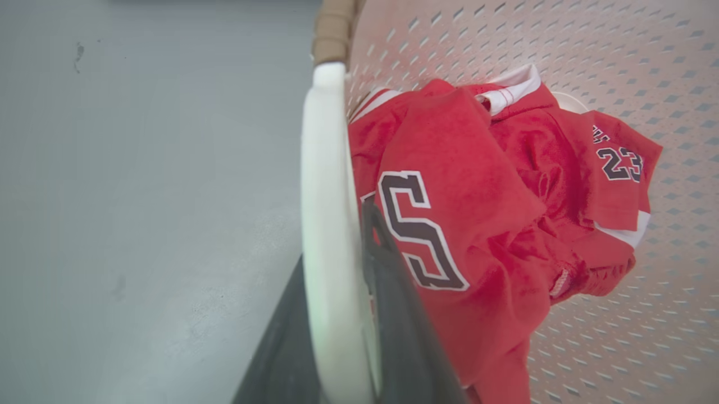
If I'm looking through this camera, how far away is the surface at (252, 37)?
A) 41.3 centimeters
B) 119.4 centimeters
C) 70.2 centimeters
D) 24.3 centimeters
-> A)
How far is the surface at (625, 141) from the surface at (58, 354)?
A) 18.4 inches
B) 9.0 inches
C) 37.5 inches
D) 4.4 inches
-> A)
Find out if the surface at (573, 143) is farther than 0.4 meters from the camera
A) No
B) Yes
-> A)
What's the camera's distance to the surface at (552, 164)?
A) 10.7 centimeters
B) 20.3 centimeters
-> B)
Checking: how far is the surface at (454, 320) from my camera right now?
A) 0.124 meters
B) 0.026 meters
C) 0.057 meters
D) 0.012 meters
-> A)
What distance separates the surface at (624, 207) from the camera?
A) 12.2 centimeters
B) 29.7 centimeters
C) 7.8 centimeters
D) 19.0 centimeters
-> D)
